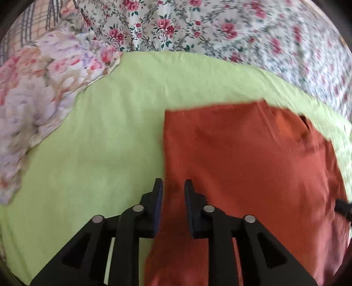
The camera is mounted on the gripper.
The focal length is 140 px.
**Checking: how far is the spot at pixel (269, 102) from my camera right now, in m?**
0.226

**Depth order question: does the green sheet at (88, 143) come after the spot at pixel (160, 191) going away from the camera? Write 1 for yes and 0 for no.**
1

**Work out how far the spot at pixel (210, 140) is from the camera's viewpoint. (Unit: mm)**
169

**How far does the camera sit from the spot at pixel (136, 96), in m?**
0.219

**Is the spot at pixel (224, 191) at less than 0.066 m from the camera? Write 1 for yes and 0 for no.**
0

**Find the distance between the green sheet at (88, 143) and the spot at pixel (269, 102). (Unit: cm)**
35.1

